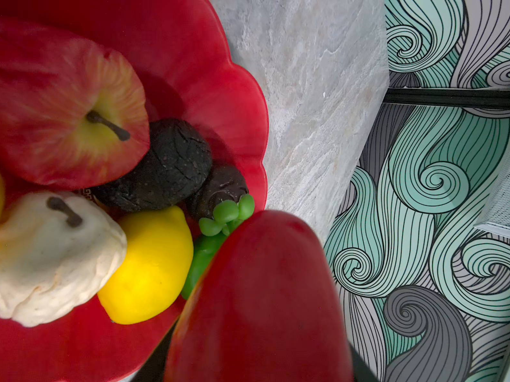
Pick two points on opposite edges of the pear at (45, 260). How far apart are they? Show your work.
Actual size ≈ 5.4 cm
Opposite edges: (4, 222), (87, 300)
Apparent size = √((87 - 4)² + (300 - 222)²) = 114 px
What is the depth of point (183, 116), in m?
0.19
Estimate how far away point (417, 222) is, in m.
0.57
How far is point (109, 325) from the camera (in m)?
0.17
